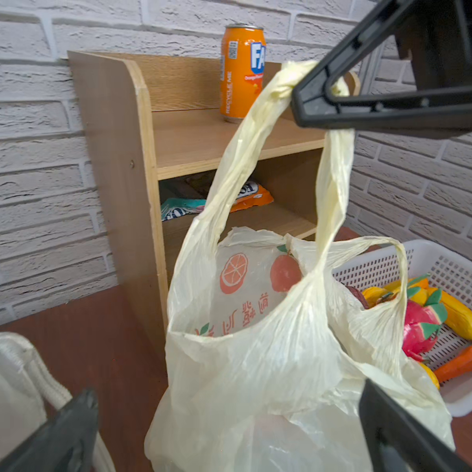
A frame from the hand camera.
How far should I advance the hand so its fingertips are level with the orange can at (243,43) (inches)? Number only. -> 15.1
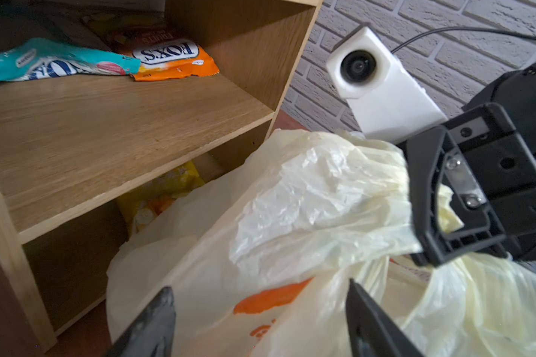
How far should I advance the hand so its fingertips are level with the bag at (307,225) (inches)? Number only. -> 0.9
